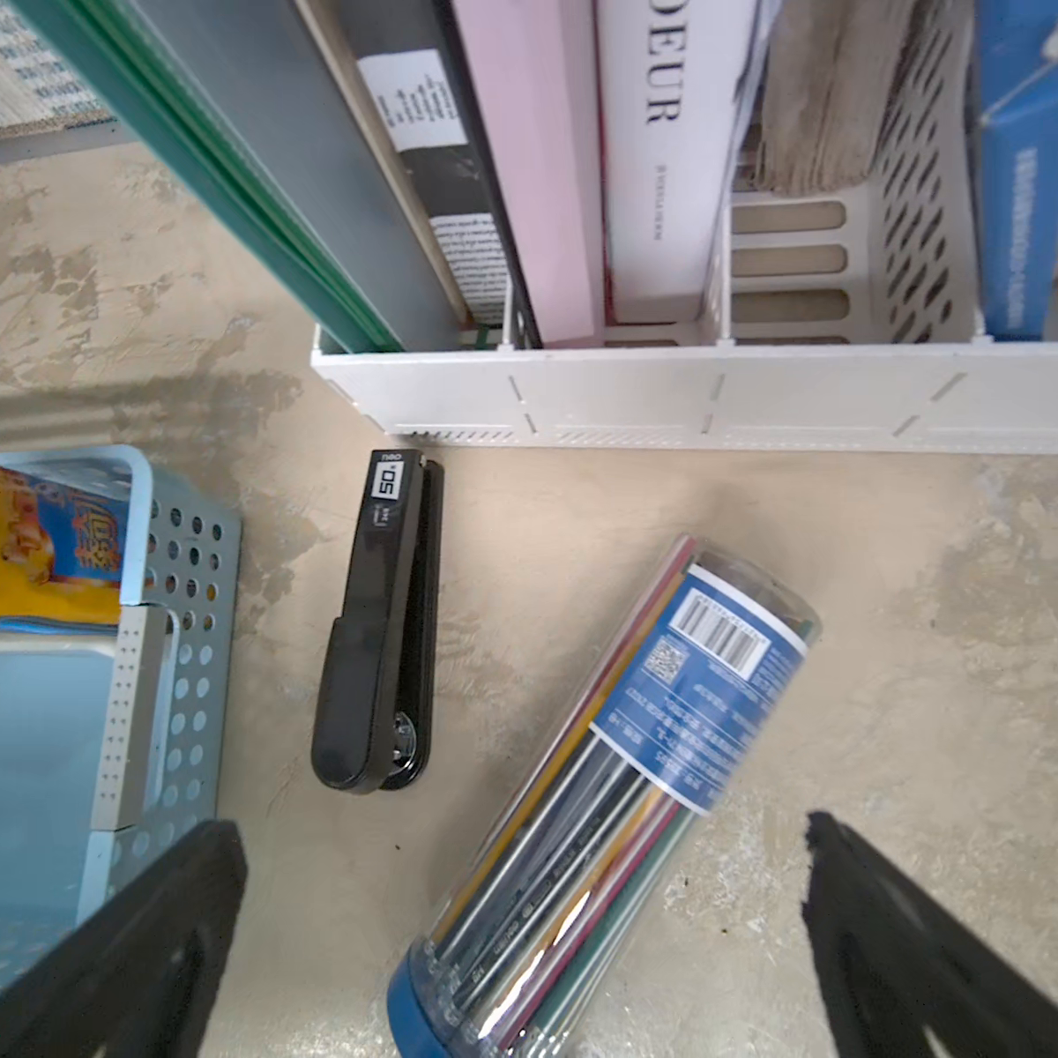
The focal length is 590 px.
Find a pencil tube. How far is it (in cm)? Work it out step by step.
Position in the image: (497, 979)
Edge pixels: (527, 778), (665, 863)
Size in pixels = sqrt((665 - 527)^2 + (863 - 778)^2) = 162 px
Physical size: about 5.9 cm
Depth = focal length * physical size / size in pixels = 590 * 5.9 / 162 = 21.5 cm
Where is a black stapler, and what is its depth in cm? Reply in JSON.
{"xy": [380, 659], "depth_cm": 25.0}
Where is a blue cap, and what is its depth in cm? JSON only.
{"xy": [403, 1019], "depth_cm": 21.6}
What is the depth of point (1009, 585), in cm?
26.0
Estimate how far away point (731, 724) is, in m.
0.213
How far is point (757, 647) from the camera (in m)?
0.213
